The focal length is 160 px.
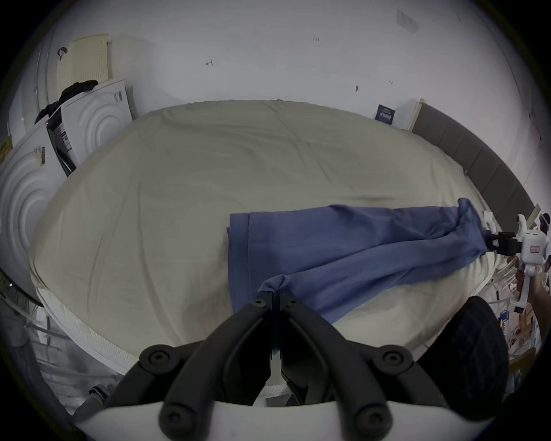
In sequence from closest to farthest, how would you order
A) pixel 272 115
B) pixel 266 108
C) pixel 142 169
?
pixel 142 169, pixel 272 115, pixel 266 108

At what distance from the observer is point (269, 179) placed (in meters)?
0.260

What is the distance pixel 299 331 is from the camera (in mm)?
65

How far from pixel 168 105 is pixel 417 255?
4.671 ft

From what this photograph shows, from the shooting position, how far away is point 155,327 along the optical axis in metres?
0.110

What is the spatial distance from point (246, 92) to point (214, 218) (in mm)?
1031

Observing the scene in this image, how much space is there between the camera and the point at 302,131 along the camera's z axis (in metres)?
0.424

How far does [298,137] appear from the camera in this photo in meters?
0.387

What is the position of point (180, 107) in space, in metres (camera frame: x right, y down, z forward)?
(-0.529, -0.627, 0.656)

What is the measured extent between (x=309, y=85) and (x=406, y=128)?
37.07 inches

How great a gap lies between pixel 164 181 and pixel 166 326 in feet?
0.780

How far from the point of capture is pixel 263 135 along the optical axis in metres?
0.373

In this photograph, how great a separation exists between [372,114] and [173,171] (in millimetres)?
1363

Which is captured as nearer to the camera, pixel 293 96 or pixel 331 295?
pixel 331 295

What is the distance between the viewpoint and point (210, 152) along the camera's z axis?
30.8 cm

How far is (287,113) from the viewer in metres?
0.554

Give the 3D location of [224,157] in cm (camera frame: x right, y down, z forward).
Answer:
(-10.1, -12.7, 29.7)

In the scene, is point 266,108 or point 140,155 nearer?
point 140,155

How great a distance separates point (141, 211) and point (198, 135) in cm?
26.9

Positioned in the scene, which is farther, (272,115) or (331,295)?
(272,115)

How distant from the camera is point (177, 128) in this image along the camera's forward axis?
1.349 feet

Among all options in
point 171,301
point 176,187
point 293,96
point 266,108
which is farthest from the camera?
point 293,96

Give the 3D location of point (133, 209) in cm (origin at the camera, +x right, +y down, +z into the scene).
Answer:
(-23.4, -2.0, 20.0)
